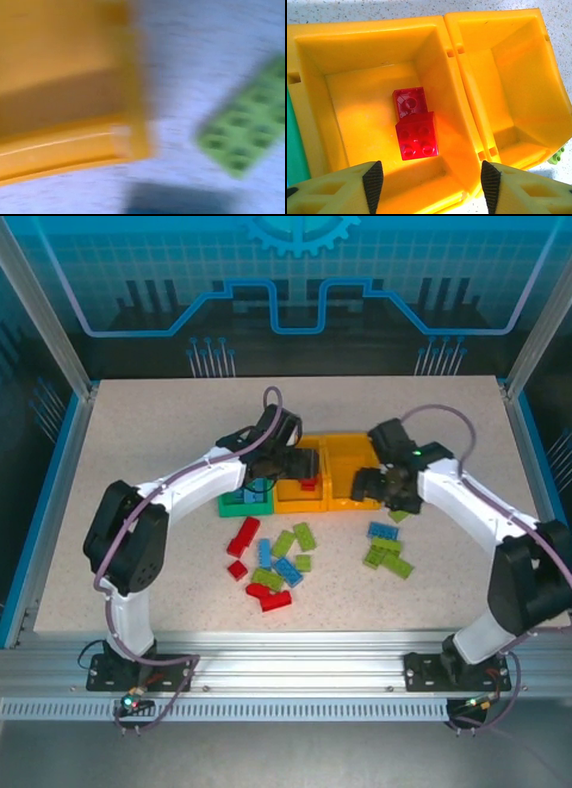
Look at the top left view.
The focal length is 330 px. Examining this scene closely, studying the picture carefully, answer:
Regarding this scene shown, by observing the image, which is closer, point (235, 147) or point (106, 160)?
point (106, 160)

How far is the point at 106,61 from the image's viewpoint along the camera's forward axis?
189 mm

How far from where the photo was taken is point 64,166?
0.16m

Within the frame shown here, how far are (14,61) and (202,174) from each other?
0.416 feet

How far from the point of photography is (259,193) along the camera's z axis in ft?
0.62

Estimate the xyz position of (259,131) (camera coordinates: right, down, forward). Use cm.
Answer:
(6.0, 1.3, 17.8)

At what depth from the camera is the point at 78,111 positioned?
0.19 meters

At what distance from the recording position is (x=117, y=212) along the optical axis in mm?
192

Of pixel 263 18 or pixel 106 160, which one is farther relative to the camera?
pixel 263 18

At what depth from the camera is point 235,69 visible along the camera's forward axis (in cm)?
18.8

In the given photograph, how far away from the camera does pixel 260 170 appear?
18.8 cm

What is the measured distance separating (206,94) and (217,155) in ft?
0.11

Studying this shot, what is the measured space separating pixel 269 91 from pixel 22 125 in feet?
0.45

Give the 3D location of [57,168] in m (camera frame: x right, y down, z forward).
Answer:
(-0.042, 0.030, 0.158)

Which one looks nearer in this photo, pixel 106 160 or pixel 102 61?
pixel 106 160

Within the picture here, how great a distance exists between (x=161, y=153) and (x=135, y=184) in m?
0.02

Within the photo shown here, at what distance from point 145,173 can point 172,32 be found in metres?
0.08

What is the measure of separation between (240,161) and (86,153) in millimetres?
82

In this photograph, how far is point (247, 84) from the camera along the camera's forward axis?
188 mm

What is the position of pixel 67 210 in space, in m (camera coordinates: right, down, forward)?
(-0.046, 0.063, 0.193)

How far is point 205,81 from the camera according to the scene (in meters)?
0.19
